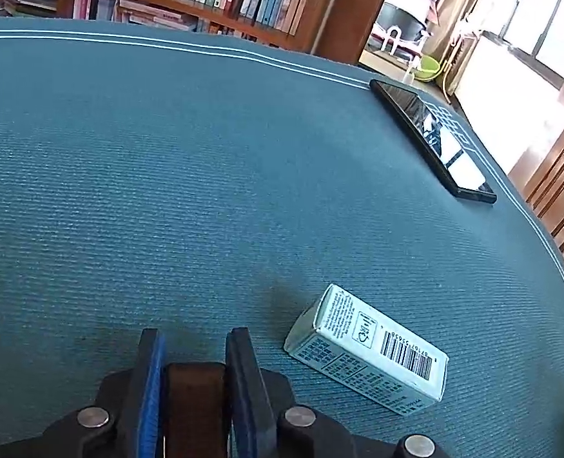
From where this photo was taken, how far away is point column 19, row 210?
14.1 centimetres.
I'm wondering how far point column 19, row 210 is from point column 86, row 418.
I get 11.2 centimetres.
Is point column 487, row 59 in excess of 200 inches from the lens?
No.
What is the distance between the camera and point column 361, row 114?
I'd estimate 34.2 centimetres.
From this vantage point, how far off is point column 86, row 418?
It's about 6.9 centimetres away.
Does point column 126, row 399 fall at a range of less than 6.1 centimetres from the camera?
No.
